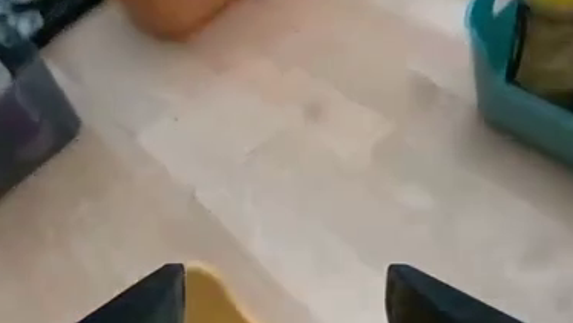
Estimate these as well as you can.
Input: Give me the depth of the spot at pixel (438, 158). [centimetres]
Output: 34.8
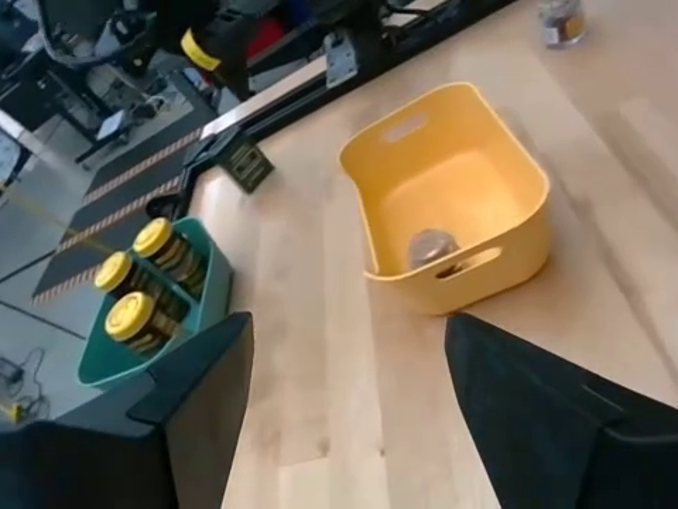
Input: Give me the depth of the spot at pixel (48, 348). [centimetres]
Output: 250.8
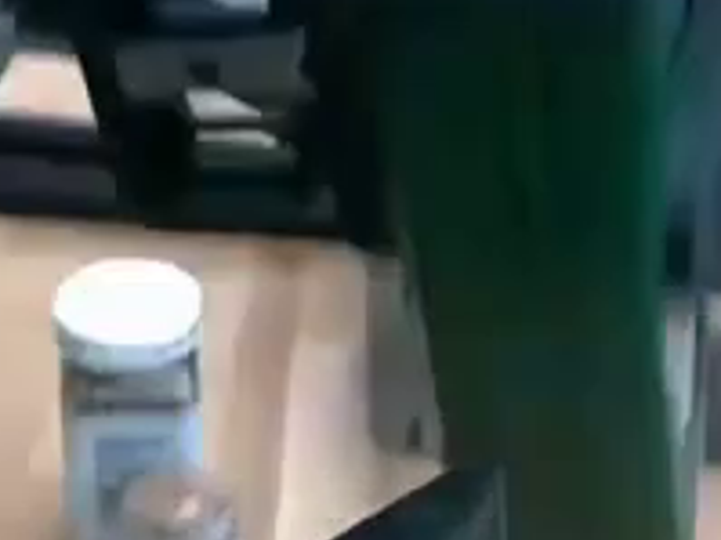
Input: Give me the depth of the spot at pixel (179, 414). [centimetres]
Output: 41.9
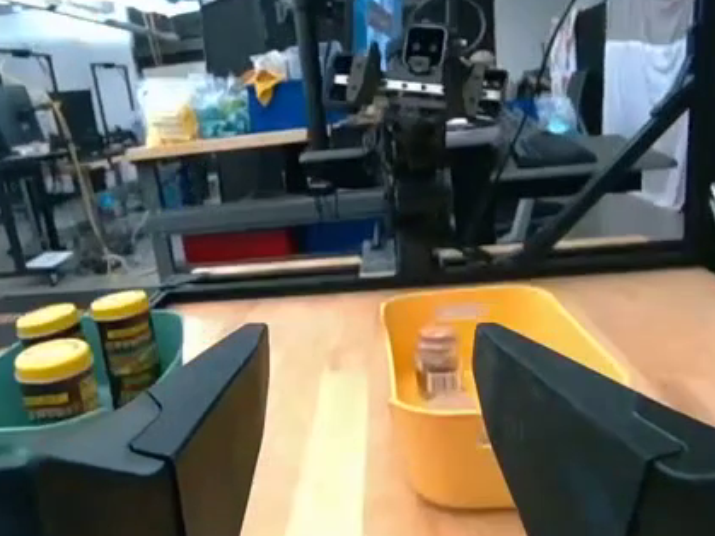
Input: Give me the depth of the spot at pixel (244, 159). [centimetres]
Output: 258.9
